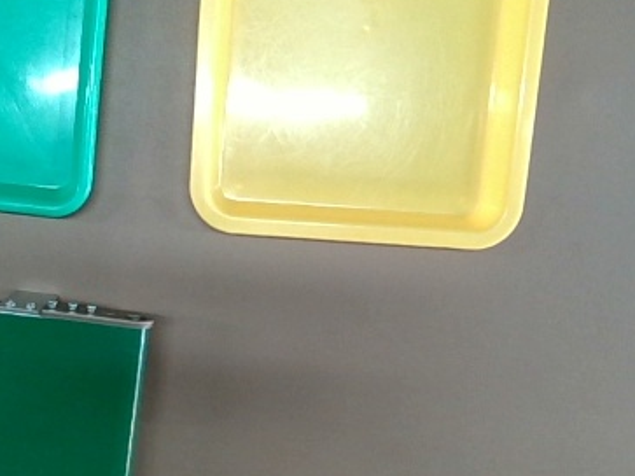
Give the 3D distance separating the spot at pixel column 364, row 158 and the spot at pixel column 266, row 370.
a: 4.1 inches
b: 7.7 inches
c: 14.4 inches
=> b: 7.7 inches
please estimate depth for the spot at pixel column 571, row 207
a: 23.5 inches
b: 14.4 inches
=> a: 23.5 inches
Let me know the depth of the spot at pixel column 364, row 158.
a: 22.3 inches
b: 36.1 inches
c: 13.8 inches
d: 8.5 inches
=> a: 22.3 inches
Not the pixel distance, the real one: how far is the spot at pixel column 513, row 172 from the spot at pixel column 286, row 160?
a: 14.3 inches
b: 7.1 inches
=> b: 7.1 inches
Find the depth of the spot at pixel column 266, row 370.
a: 22.6 inches
b: 44.6 inches
c: 31.8 inches
=> a: 22.6 inches
What's the camera's distance to the spot at pixel column 513, row 172?
a: 39.2 inches
b: 22.2 inches
=> b: 22.2 inches
